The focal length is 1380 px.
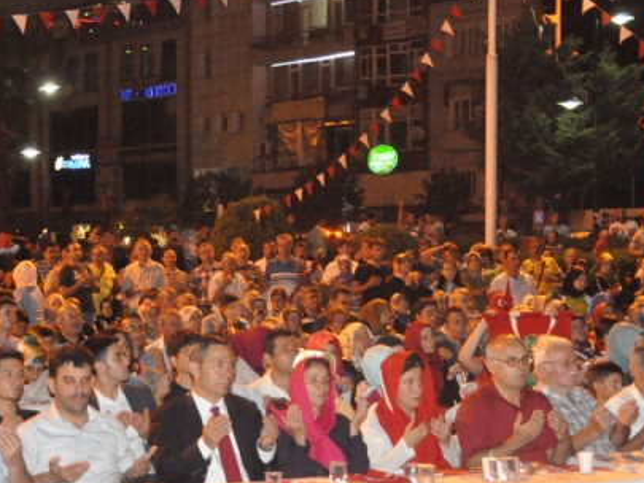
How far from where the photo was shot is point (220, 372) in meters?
7.02

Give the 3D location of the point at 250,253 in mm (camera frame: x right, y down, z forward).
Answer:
(-1056, 176, 20424)

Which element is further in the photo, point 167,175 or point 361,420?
point 167,175

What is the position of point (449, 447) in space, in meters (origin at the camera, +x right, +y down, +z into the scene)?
(0.76, 1.24, 8.39)

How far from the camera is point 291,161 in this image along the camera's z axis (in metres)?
46.9

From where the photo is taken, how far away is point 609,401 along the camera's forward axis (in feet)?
26.8

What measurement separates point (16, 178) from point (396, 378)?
53911 mm

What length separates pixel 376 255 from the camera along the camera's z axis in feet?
53.6

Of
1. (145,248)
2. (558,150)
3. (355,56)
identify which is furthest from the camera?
(355,56)

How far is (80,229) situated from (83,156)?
48.9 feet

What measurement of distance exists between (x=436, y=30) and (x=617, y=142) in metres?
9.08

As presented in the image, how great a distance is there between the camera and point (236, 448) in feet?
23.4

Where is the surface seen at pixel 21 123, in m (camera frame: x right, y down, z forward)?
(-11.87, -4.70, 54.07)

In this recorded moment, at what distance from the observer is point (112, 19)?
4721cm

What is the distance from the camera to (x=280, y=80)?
4797cm

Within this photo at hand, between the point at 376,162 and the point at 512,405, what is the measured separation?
31937 mm

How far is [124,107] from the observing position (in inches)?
2106

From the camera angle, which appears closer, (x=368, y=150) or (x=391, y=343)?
(x=391, y=343)

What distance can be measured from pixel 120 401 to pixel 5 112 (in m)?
47.7

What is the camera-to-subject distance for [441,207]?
130 feet

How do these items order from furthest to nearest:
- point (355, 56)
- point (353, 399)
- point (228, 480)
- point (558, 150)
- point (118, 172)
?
point (118, 172), point (355, 56), point (558, 150), point (353, 399), point (228, 480)

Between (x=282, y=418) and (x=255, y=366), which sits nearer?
(x=282, y=418)

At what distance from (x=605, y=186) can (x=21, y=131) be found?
25814mm
